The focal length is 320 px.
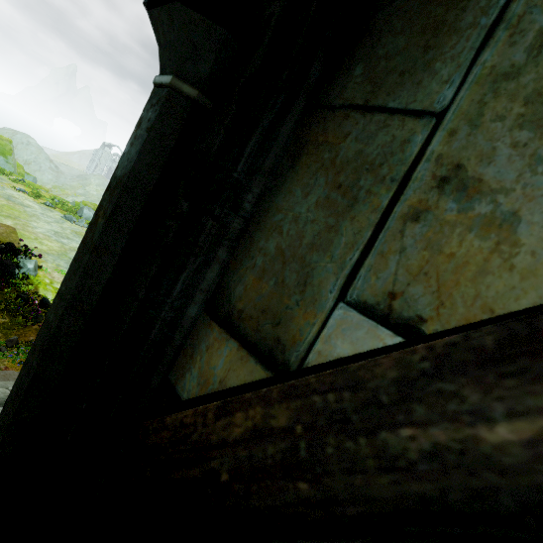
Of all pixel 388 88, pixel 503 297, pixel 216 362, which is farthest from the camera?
pixel 216 362

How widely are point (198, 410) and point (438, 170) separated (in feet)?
2.69

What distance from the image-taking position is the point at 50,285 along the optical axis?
44.3ft

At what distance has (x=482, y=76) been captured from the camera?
62 centimetres

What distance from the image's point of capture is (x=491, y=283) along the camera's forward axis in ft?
1.70

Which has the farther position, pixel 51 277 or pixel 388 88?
pixel 51 277

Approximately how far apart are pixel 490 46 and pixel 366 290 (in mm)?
529

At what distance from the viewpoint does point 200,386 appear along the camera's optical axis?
2.84 ft

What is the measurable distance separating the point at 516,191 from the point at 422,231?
0.50ft

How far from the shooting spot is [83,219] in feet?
81.2

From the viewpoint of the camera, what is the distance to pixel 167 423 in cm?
93

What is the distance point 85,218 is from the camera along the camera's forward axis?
87.6ft

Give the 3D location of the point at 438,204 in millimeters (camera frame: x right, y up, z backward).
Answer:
(316, 126, -605)

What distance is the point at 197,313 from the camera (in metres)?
0.92

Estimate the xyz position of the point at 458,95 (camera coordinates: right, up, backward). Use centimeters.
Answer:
(37, 35, -64)

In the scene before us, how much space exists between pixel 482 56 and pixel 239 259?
2.26 feet

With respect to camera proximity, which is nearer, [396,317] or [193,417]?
[396,317]

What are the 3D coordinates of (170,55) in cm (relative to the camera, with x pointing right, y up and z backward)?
(-26, 56, -83)

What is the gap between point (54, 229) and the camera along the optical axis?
20.2 metres

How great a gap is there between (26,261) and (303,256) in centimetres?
1568

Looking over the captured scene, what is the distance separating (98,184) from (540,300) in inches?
3083

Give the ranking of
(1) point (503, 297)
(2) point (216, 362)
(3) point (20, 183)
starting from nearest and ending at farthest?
(1) point (503, 297), (2) point (216, 362), (3) point (20, 183)

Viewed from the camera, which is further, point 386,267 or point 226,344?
point 226,344
